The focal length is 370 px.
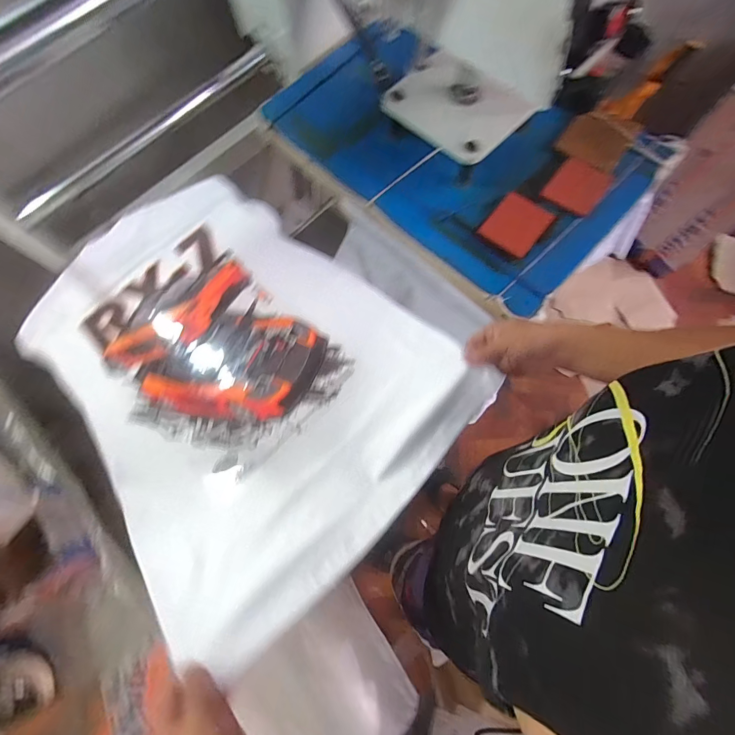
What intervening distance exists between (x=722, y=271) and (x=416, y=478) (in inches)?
77.08

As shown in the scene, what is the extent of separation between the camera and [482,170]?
0.613m

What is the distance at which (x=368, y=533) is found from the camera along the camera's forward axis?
46.5 centimetres

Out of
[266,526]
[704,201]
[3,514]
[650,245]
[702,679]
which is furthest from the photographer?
[650,245]

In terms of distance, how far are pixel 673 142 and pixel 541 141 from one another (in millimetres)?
218

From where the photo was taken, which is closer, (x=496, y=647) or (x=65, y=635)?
(x=496, y=647)

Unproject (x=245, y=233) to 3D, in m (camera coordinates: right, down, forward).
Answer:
(-0.217, -0.238, 0.663)

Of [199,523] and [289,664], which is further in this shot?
[289,664]

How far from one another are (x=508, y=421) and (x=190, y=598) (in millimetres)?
1307

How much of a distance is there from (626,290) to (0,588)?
80.36 inches

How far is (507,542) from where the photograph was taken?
0.306 m

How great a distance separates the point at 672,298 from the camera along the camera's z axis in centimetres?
156.6

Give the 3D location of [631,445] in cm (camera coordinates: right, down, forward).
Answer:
(16.9, 5.0, 23.9)

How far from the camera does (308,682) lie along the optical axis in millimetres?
711

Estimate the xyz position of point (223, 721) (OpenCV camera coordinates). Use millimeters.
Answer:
(-134, 327, 345)

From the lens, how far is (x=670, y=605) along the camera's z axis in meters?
0.169

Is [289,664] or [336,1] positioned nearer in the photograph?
[336,1]

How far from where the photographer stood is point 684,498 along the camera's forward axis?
191 mm

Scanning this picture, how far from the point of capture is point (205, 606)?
407 millimetres

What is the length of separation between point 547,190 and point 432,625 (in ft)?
2.284

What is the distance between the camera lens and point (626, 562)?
194mm

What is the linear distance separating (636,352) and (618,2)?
358 mm

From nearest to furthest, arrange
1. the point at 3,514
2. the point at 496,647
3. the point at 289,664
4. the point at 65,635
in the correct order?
the point at 496,647
the point at 3,514
the point at 65,635
the point at 289,664
